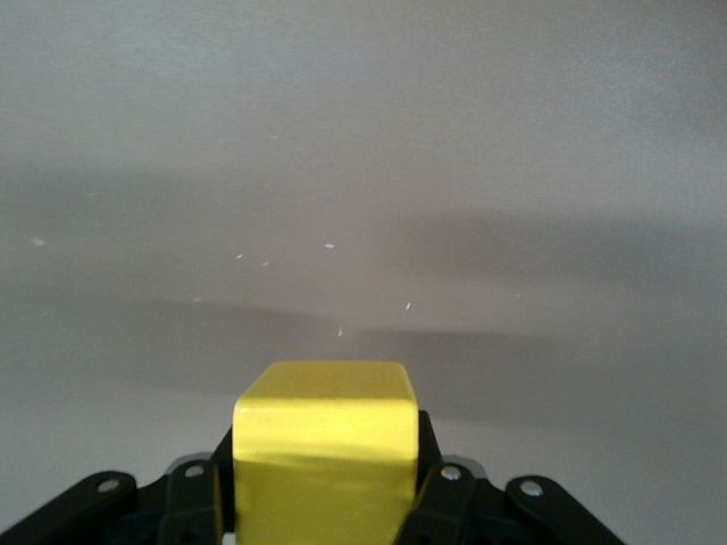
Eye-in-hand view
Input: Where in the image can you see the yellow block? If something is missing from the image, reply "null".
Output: (324, 455)
